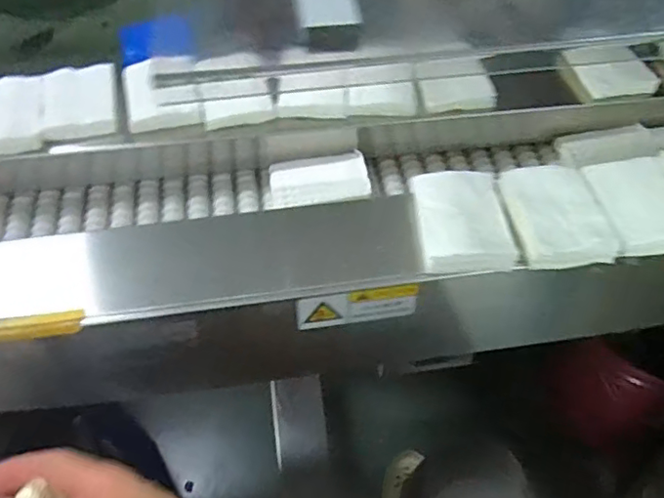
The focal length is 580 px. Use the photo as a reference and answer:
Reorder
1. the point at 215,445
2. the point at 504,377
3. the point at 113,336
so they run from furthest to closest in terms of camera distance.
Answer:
the point at 215,445 > the point at 504,377 > the point at 113,336

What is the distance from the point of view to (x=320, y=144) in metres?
0.65

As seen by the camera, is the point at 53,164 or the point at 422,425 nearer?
the point at 53,164

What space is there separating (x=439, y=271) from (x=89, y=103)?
1.306ft

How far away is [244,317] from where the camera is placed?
3.848ft

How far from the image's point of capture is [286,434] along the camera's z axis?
1.19 m

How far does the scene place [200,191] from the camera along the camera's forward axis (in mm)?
643

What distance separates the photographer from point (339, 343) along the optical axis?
1.22 meters

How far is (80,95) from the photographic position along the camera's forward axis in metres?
0.61

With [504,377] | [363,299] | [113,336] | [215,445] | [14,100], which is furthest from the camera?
[215,445]

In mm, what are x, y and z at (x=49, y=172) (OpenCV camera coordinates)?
(-312, -85, 640)

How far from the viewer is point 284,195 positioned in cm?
61.0

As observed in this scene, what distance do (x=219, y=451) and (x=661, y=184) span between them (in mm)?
1093

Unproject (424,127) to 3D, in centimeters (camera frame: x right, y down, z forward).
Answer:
(11.1, -14.6, 69.6)

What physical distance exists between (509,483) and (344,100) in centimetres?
44.0

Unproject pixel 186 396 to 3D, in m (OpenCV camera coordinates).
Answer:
(-0.331, 0.337, 1.324)

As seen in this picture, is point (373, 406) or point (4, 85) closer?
point (4, 85)

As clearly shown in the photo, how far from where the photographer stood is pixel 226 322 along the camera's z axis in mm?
1158

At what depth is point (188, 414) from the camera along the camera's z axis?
1.32 metres

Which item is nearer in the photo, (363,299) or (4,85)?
(363,299)

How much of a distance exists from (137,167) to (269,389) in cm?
67.0

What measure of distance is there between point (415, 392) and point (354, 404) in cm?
13.1

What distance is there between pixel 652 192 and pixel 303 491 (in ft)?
2.90
